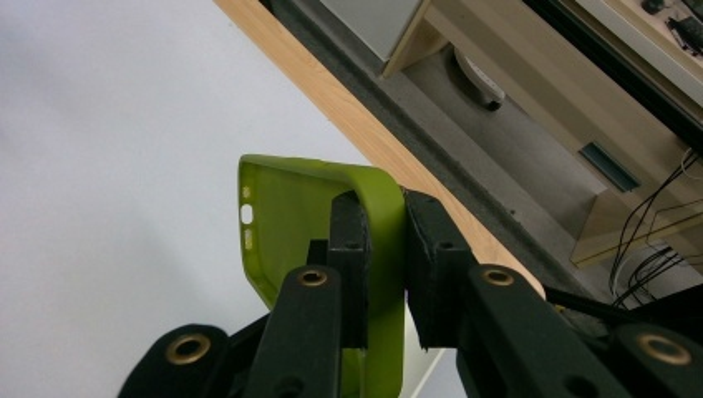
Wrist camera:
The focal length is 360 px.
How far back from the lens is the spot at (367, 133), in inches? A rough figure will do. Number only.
22
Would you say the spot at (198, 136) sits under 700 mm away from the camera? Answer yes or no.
yes
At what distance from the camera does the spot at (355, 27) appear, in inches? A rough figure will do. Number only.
63
